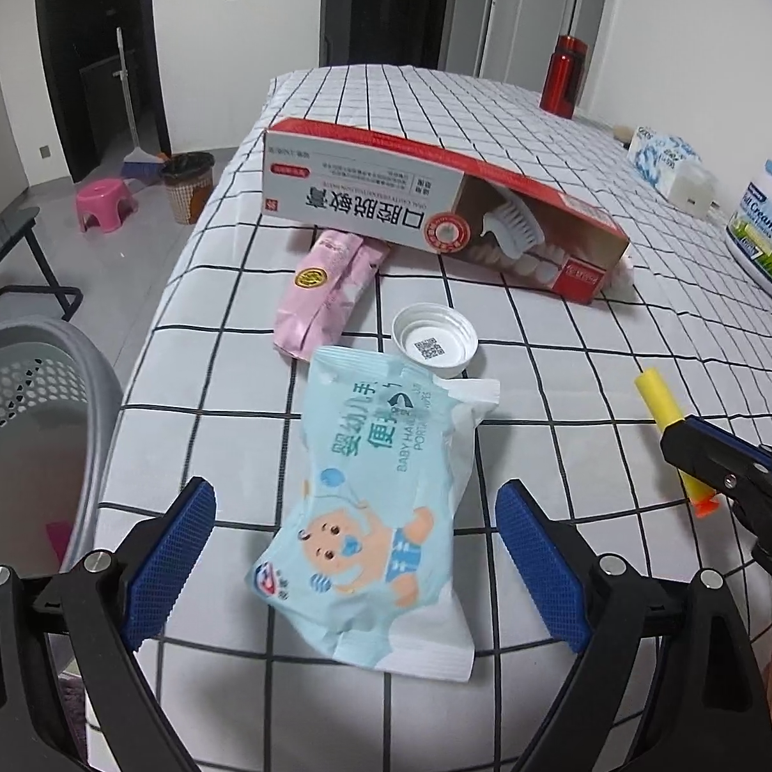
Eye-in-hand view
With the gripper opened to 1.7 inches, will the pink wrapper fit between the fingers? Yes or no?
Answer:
Yes
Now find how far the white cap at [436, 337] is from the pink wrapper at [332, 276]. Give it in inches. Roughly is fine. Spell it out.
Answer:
Two inches
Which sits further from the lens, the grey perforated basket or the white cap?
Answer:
The grey perforated basket
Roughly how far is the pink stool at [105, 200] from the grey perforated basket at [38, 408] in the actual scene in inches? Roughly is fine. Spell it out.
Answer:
Sixty-six inches
